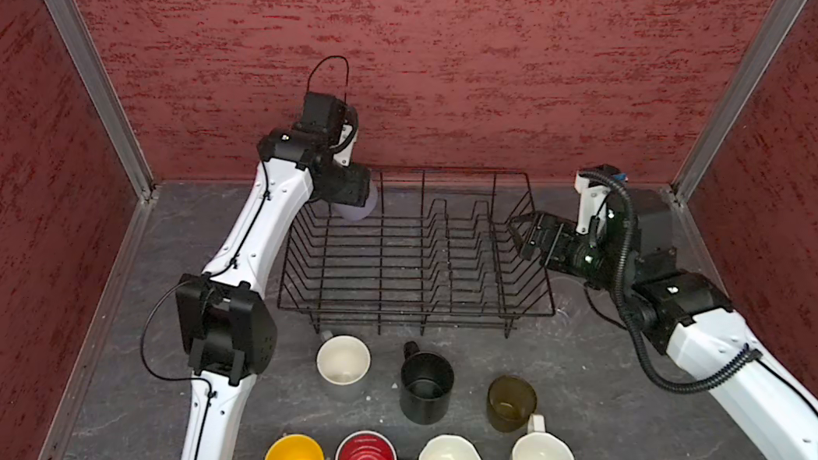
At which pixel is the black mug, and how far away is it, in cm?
(426, 379), 91.3 cm
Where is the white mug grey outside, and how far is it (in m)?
(340, 359), 0.909 m
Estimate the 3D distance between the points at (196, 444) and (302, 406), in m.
0.28
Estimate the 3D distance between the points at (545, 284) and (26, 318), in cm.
82.5
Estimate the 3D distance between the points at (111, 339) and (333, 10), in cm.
69.9
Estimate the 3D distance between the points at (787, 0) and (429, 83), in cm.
60.1
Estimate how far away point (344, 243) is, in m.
1.12
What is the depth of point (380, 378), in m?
0.95
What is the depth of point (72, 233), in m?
1.00
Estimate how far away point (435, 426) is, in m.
0.90
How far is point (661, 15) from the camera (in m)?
0.97
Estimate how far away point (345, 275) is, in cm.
108.0
